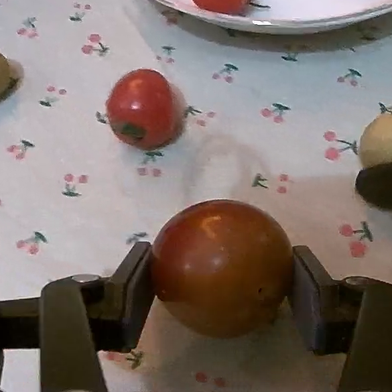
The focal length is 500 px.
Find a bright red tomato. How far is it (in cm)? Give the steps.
Position in the image: (144, 108)
Edges: (117, 81), (171, 142)
Size in the image = √((171 − 117)² + (142 − 81)²) = 81 px
Real size ≈ 3.3 cm
Depth = focal length × real size / size in the image = 500 × 3.3 / 81 = 20.4 cm
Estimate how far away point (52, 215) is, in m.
0.189
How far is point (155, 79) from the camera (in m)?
0.199
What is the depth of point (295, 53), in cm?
23.1
